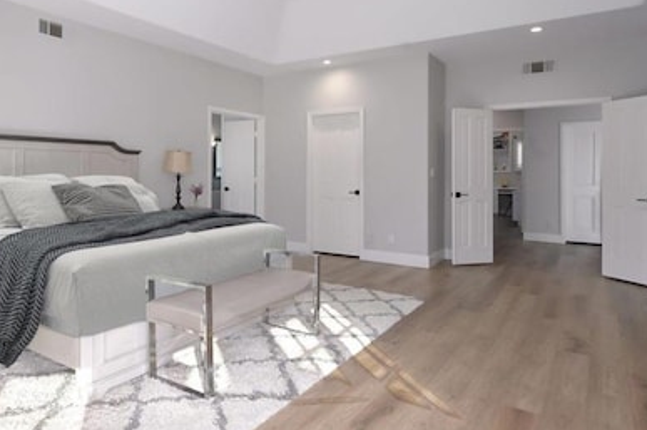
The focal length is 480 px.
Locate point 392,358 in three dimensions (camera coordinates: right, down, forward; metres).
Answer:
(0.40, 0.89, 3.26)

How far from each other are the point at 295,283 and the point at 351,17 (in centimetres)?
361

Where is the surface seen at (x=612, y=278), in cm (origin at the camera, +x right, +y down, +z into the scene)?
(310, 65, 591)

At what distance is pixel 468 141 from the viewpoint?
6417mm

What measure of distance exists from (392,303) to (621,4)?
3.31 metres

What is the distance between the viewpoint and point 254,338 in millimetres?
3450

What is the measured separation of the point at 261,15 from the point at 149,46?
1377 millimetres

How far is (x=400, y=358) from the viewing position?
3264 millimetres

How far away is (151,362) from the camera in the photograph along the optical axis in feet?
8.96

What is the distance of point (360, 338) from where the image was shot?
11.7ft

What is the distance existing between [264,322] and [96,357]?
1513 mm

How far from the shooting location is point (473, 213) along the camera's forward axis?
6.49m

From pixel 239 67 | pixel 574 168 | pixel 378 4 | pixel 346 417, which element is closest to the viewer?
pixel 346 417

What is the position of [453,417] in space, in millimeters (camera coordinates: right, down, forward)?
(600, 954, 2562)

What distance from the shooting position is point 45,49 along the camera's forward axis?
4.10 m

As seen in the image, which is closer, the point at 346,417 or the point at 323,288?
the point at 346,417

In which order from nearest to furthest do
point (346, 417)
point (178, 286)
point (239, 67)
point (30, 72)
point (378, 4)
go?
point (346, 417) → point (178, 286) → point (30, 72) → point (378, 4) → point (239, 67)

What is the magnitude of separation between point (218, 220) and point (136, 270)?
1184 mm

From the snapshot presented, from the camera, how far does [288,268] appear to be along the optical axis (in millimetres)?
3753

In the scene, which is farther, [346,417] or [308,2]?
[308,2]

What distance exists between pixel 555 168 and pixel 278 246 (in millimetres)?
6081

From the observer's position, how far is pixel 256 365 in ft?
9.86

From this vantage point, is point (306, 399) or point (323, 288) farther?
point (323, 288)
